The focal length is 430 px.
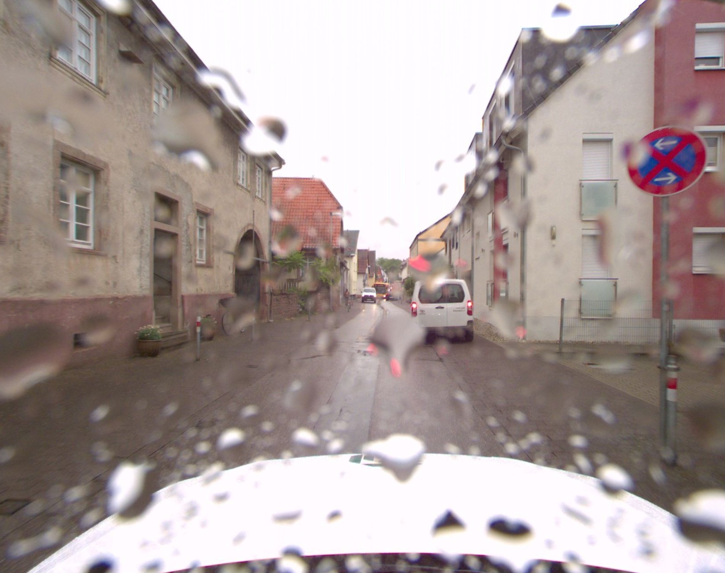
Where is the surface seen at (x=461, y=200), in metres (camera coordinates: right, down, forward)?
(5.30, -4.46, 22.82)

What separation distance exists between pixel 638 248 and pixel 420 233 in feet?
169

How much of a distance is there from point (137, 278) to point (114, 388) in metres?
3.45

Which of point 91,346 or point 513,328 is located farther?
point 513,328

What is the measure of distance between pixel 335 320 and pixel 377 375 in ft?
43.7

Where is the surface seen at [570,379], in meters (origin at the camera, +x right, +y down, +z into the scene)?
(3.41, 1.49, 6.95)

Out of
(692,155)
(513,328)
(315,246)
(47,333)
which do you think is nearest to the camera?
(692,155)

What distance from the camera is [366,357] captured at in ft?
31.7

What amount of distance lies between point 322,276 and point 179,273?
15.5 m

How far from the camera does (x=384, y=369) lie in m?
8.16

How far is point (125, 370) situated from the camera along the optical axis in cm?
777

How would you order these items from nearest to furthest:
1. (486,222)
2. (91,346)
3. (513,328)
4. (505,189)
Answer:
(91,346), (513,328), (505,189), (486,222)

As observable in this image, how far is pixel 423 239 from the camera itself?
63489 millimetres

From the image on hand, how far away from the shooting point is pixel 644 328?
12.3 metres

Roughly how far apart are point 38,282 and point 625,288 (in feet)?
45.1

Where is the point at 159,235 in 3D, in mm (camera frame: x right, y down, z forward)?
(-5236, -1304, 11484)

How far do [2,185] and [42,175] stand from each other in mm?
726

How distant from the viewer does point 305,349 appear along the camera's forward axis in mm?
10725

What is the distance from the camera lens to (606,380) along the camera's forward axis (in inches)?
268

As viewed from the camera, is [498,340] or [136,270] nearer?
[136,270]

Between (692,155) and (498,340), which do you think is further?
(498,340)

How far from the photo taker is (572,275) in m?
12.6

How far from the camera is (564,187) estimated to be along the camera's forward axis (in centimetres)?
1254
